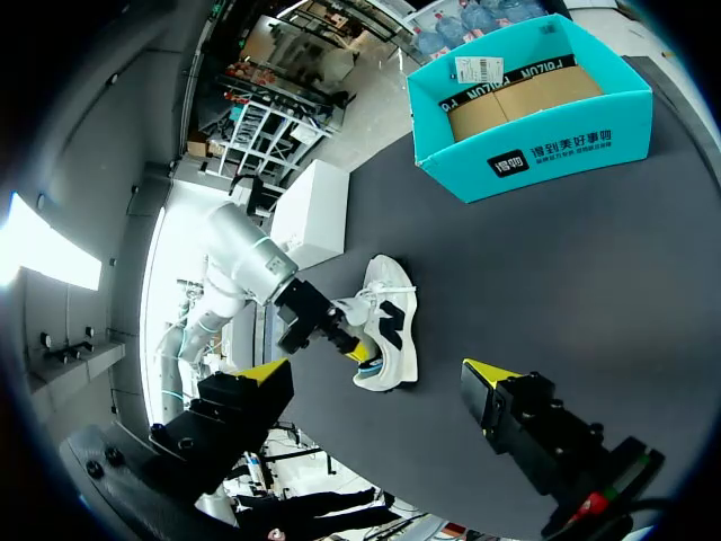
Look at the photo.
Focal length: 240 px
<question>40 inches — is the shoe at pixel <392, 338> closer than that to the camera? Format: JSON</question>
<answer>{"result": true}</answer>
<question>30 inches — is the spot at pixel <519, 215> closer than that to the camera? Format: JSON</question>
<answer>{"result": true}</answer>
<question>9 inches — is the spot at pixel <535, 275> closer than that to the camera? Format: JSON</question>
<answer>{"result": false}</answer>
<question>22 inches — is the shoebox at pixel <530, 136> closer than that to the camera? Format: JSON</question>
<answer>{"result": true}</answer>
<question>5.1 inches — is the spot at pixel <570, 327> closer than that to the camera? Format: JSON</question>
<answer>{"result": false}</answer>
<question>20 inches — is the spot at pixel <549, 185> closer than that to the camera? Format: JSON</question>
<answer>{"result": true}</answer>
